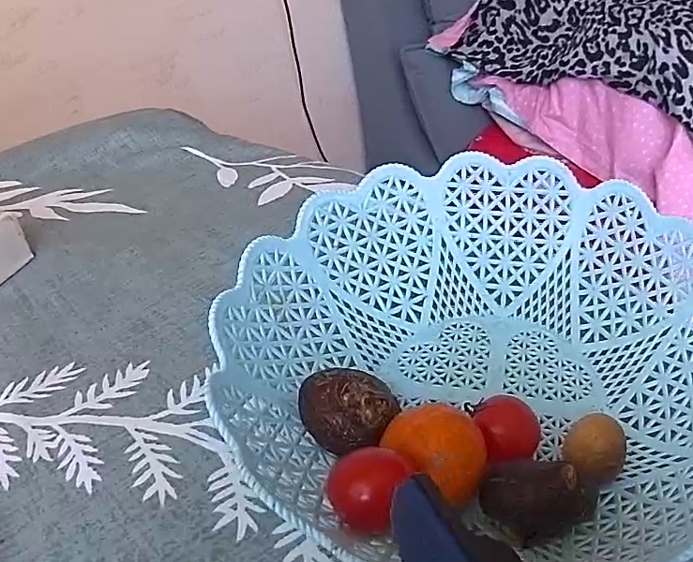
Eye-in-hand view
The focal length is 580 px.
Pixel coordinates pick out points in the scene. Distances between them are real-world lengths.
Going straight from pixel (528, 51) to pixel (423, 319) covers 125.9 cm.
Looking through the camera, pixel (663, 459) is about 18.6 cm away.
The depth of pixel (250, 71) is 134.3 cm.
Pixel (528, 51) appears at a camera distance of 130.6 cm.
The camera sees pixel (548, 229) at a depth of 27.8 cm.
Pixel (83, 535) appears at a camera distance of 18.6 cm.
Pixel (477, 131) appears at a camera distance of 146.1 cm.
